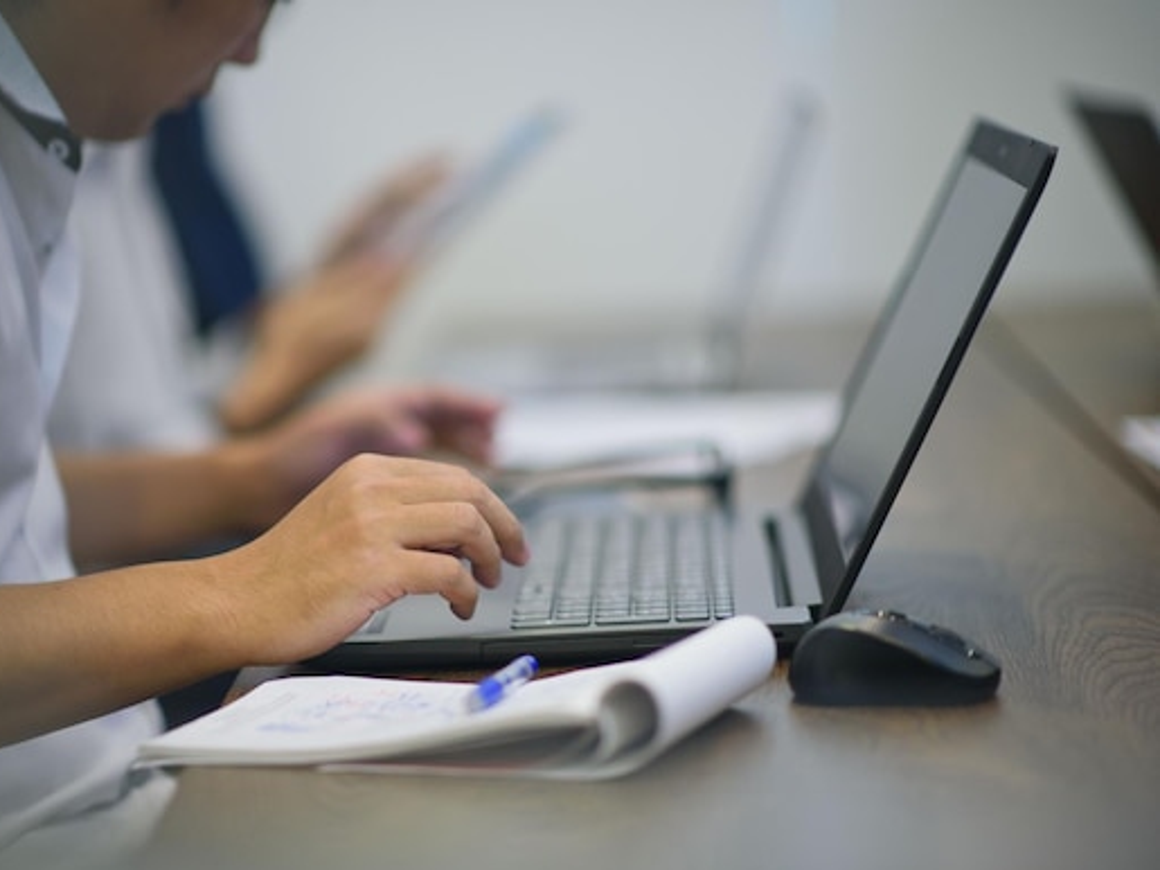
How do the dark laptop lid @ <917, 345> and the blurred background laptop @ <692, 339> compare, which is closer to the camera?
the dark laptop lid
Estimate the physical length of the black wireless mouse @ <888, 663> from the picture.
approx. 0.09 m
Identify the one closer to the camera: the laptop keyboard @ <625, 571> or the black wireless mouse @ <888, 663>.
the black wireless mouse
